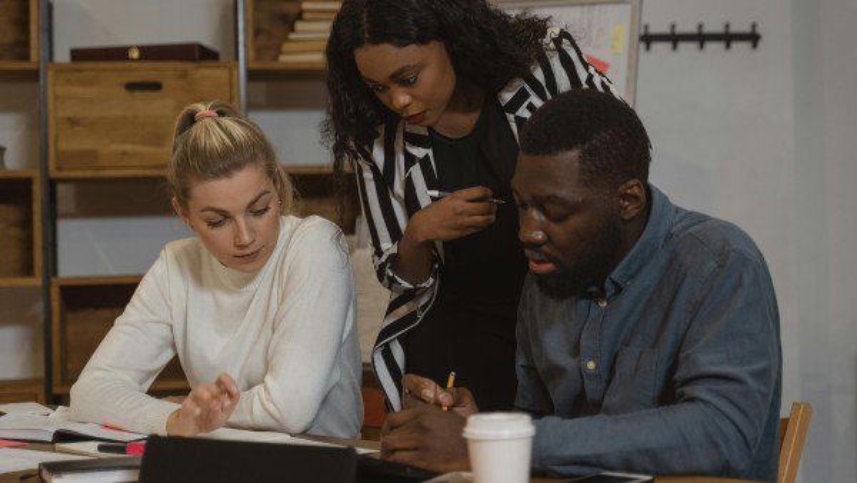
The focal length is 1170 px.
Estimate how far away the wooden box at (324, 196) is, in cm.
402.0
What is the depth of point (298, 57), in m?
3.805
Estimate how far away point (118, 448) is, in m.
1.561
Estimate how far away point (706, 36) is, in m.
3.654
